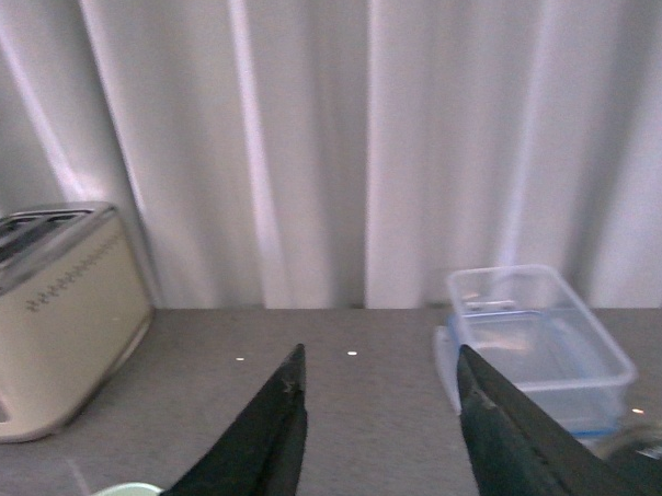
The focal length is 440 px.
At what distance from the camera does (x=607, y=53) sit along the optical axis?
446 mm

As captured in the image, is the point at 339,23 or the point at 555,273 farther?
the point at 555,273

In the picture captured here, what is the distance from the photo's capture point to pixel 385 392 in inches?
18.44

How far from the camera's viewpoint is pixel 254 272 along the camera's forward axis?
61.8 cm

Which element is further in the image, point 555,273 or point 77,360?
point 555,273

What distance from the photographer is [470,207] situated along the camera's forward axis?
1.778ft

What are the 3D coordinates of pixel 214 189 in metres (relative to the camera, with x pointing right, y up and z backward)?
(-0.150, 0.075, -0.565)

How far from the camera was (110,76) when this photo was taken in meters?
0.481

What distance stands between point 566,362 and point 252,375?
354mm

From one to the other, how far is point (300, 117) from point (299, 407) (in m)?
0.444

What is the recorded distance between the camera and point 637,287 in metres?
0.550

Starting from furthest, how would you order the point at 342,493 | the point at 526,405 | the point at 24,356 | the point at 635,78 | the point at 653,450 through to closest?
the point at 635,78
the point at 24,356
the point at 342,493
the point at 653,450
the point at 526,405

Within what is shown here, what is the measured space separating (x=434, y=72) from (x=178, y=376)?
1.490ft

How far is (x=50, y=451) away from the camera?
435 mm

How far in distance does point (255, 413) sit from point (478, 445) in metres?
0.044

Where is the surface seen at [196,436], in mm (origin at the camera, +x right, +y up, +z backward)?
(-136, -192, -438)

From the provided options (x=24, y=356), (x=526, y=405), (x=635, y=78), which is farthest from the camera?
(x=635, y=78)

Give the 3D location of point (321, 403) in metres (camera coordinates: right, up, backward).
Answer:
(-0.010, -0.166, -0.462)

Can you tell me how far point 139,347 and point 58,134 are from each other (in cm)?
28.5

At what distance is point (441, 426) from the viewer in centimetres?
42.1

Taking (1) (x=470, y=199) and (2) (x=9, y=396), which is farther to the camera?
(1) (x=470, y=199)

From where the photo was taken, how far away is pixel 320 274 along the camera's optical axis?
1.943ft

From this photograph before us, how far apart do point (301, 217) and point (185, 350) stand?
0.231 m
